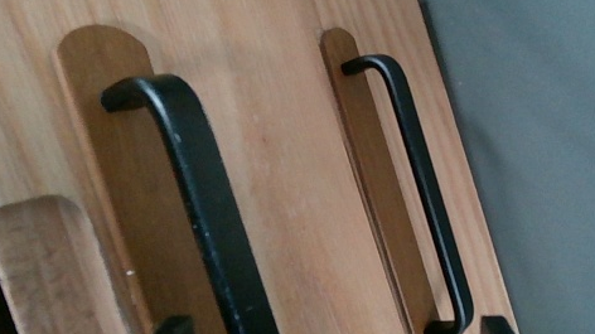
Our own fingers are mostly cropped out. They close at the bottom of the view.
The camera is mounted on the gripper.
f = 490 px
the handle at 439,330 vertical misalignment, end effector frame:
6.2 centimeters down
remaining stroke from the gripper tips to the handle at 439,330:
11.8 centimeters
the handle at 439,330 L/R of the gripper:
Right
